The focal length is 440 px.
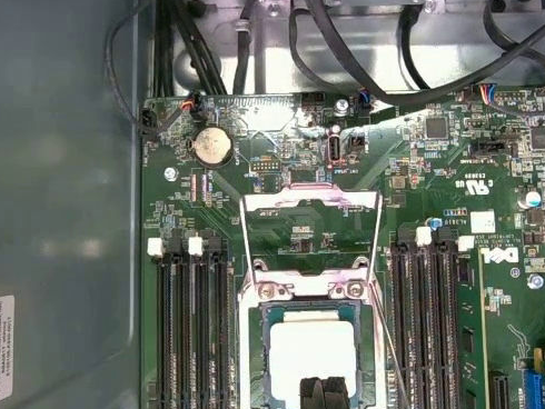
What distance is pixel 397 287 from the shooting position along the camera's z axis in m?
0.23

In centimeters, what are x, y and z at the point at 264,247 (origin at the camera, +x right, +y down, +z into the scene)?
(-0.4, 2.3, 24.0)

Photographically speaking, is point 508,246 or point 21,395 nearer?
point 21,395

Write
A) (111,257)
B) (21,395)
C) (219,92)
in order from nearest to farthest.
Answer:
1. (21,395)
2. (111,257)
3. (219,92)

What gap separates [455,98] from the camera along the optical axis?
24.4 cm

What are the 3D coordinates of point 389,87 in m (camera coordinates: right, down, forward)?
(0.070, -0.070, 0.262)

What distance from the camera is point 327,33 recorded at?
18.8 centimetres

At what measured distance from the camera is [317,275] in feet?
0.77

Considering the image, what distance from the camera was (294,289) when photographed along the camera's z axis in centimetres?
23.1

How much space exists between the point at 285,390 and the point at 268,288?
0.05 meters

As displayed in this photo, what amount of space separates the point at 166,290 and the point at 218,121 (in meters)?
0.10

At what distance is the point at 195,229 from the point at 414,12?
0.588 feet

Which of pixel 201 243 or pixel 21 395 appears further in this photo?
pixel 201 243

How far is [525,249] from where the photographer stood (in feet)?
0.76

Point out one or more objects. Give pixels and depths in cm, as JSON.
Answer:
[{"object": "cpu", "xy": [309, 355], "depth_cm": 22.3}]

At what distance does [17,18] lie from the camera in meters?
0.15

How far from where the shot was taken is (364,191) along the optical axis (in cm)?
23.4

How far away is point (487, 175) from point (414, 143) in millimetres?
44
